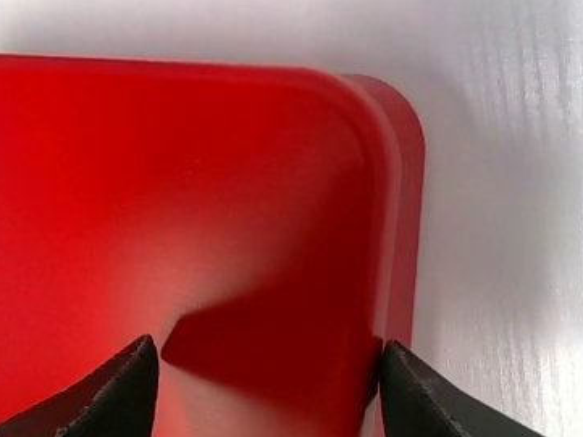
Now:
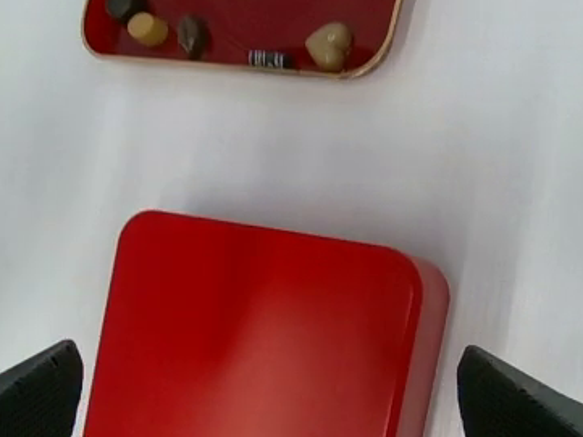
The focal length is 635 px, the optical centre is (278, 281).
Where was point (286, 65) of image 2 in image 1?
out of view
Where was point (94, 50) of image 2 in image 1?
out of view
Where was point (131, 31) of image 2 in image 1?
out of view
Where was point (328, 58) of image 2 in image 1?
out of view
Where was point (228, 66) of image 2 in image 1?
out of view
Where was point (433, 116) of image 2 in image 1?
out of view
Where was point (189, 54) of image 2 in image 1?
out of view
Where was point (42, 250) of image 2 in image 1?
out of view
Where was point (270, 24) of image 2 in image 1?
out of view
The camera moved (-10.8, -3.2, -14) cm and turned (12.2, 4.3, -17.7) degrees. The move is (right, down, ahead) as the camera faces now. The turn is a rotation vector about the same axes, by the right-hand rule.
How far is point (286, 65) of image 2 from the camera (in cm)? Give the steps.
Match in image 1: out of view, so can't triangulate
Depth ≈ 39.2 cm
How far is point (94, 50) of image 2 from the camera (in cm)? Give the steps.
Match in image 1: out of view, so can't triangulate
Depth ≈ 44.8 cm
